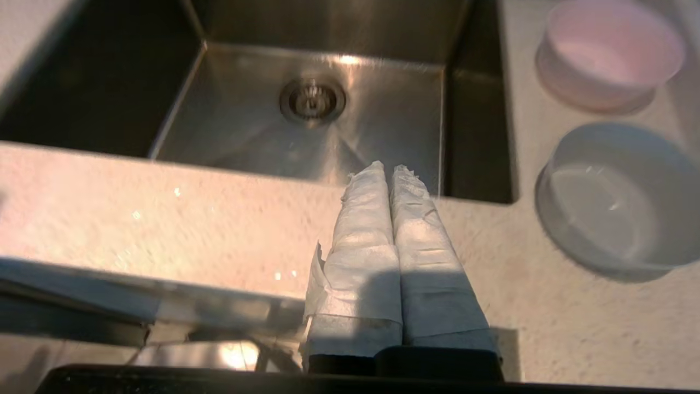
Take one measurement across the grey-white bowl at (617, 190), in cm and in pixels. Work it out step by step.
True size ≈ 12.4 cm
Edge pixels: (617, 123), (617, 278)
Size in the image = 278 − 123 = 155 px
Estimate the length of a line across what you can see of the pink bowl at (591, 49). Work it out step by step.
True size ≈ 12.0 cm
Edge pixels: (543, 34), (673, 76)
Size in the image = √((673 − 543)² + (76 − 34)²) = 137 px
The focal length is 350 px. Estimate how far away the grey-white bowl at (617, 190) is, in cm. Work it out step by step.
Depth = focal length × true size ÷ size in the image = 350 × 12.4 ÷ 155 = 28.0 cm
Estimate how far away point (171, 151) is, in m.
0.59
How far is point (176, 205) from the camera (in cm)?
28.6
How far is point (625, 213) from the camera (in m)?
0.30
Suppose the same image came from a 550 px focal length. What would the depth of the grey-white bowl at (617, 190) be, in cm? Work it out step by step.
Depth = focal length × true size ÷ size in the image = 550 × 12.4 ÷ 155 = 44.0 cm
